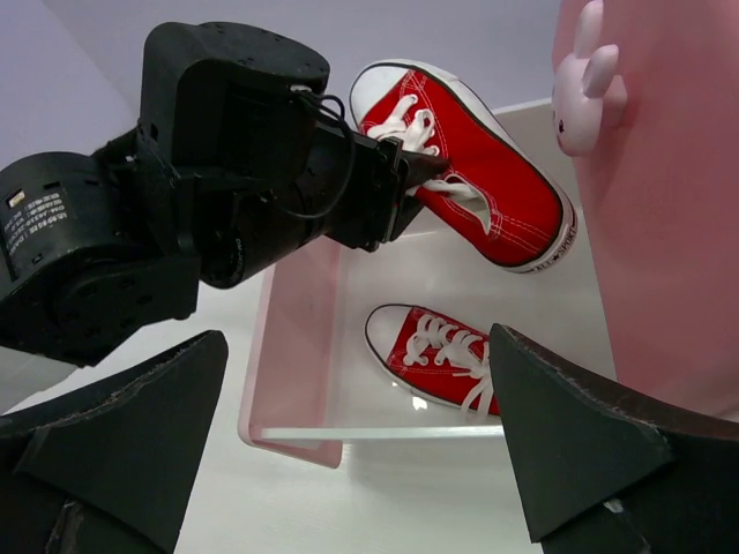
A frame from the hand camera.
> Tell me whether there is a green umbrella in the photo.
No, there is no green umbrella in the photo.
> quick check: the pale bunny-shaped knob @ x=583, y=81 or the drawer @ x=295, y=346 closer to cam?
the pale bunny-shaped knob
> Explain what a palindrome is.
A palindrome is a word or phrase that reads the same forwards and backwards.
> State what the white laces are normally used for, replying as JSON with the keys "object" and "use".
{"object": "white laces", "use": "fastening shoes snugly on the feet"}
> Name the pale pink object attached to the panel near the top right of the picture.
It is a knob shaped like a bunny's head.
